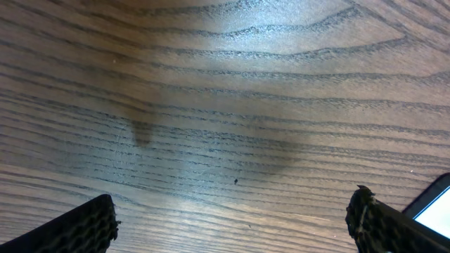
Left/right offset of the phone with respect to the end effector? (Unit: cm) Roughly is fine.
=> 15 centimeters to the right
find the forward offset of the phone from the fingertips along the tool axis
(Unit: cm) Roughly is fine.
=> approx. 5 centimeters
